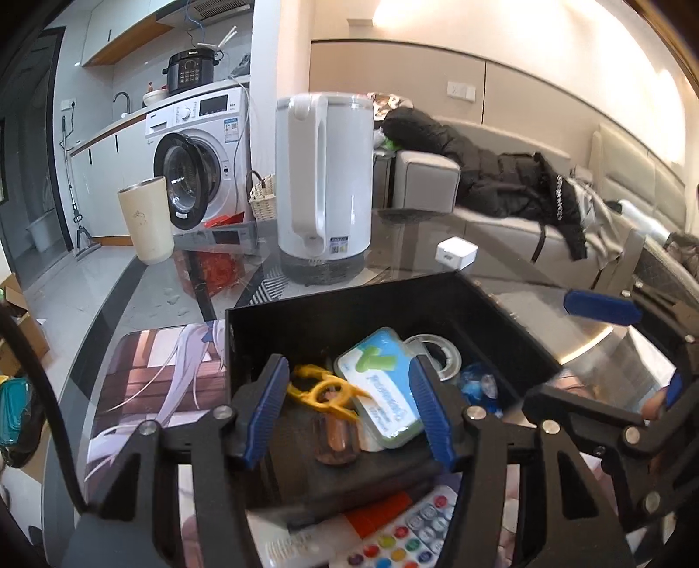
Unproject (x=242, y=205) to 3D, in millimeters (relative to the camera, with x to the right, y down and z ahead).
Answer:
(-478, -383, 1100)

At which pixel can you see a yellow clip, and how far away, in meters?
(323, 391), 0.164 meters

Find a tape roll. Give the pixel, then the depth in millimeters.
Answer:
(437,354), 199 millimeters

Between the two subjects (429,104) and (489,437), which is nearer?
(489,437)

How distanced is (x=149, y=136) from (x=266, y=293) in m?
1.340

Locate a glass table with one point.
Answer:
(437, 227)

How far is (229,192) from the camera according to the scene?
107.1cm

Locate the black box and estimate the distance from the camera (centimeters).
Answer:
[503,323], 15.9 centimeters

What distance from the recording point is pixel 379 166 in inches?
43.57

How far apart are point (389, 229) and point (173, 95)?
1.365 metres

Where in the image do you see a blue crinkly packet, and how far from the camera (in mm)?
[479,385], 160 mm

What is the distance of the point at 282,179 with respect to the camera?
31.0 centimetres

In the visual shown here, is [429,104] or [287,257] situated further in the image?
[429,104]

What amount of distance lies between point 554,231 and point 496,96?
0.937 m

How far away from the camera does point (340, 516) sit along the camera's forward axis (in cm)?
10.1

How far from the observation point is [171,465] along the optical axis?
0.057 metres

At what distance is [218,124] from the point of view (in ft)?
2.930

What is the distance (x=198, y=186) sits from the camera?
945 millimetres

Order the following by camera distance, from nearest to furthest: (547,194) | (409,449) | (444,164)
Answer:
(409,449) < (444,164) < (547,194)

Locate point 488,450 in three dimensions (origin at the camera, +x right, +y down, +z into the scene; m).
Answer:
(0.038, 0.043, 0.056)

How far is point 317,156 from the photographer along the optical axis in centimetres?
24.6

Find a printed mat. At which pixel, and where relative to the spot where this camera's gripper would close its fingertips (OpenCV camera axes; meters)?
[166,372], offset (-0.160, 0.037, 0.058)

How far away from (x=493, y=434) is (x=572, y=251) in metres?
1.179
